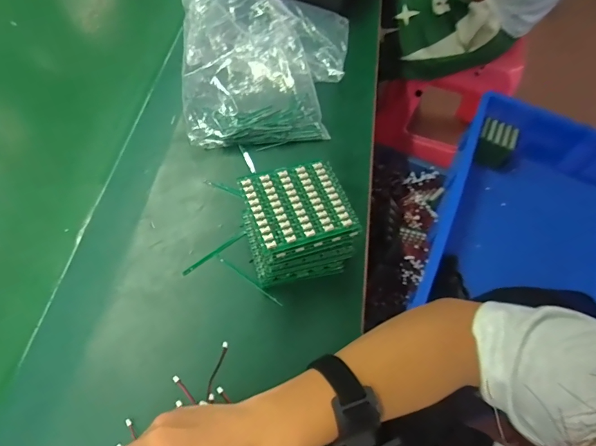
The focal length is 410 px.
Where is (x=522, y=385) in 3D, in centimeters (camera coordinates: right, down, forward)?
(17.5, 12.7, 31.5)

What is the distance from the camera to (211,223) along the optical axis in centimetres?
44.6

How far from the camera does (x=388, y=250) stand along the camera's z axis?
31.49 inches

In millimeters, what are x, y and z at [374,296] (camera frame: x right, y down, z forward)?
(151, 145, 795)

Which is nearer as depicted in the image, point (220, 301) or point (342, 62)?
point (220, 301)

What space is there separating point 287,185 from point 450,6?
0.837 meters

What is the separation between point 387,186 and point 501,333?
623 millimetres

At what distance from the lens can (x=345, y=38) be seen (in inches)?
24.58

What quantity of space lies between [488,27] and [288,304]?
918mm

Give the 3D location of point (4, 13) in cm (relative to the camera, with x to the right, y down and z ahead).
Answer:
(-58.3, -41.8, 80.6)

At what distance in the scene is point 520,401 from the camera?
0.324 meters

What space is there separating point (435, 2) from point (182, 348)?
0.984m

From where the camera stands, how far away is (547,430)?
1.059 ft

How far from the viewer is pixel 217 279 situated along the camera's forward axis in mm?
409

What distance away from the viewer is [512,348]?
33.2 centimetres

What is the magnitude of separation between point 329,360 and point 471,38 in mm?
917

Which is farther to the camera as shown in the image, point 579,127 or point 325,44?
point 579,127

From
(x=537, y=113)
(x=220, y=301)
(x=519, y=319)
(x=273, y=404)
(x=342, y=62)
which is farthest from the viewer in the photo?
(x=537, y=113)

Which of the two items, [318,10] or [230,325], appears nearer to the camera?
[230,325]

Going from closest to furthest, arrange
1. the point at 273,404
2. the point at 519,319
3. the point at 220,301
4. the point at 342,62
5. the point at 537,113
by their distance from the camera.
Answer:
the point at 273,404
the point at 519,319
the point at 220,301
the point at 342,62
the point at 537,113

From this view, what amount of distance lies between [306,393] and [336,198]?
6.59 inches

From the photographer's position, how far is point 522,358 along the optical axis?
0.316 m

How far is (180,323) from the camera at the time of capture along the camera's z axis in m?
0.380
